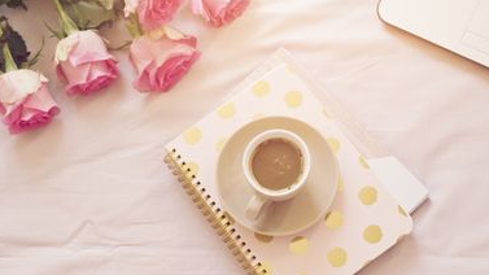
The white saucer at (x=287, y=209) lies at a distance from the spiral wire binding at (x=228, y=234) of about 62 mm.
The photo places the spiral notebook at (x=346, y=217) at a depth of 948 mm.
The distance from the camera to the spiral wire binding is 943 mm.
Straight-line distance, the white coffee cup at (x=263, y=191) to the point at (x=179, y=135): 125 mm.
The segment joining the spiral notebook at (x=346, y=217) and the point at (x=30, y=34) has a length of 372 mm.
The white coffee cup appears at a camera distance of 898 mm.
